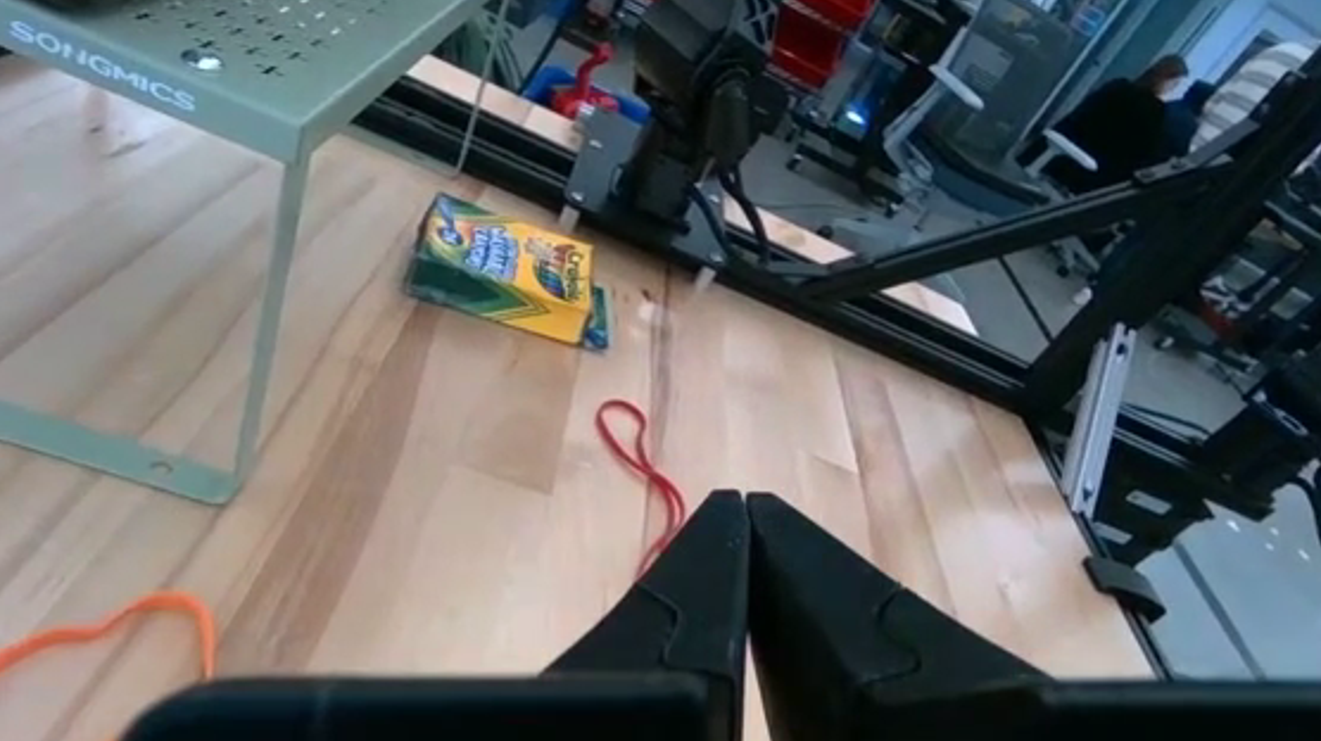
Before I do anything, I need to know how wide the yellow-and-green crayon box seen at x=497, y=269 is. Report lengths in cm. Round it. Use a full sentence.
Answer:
The estimated width of the yellow-and-green crayon box seen at x=497, y=269 is 10cm.
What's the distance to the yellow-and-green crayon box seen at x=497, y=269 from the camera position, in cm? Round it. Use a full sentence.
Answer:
In this image, the depth of the yellow-and-green crayon box seen at x=497, y=269 is roughly 42cm.
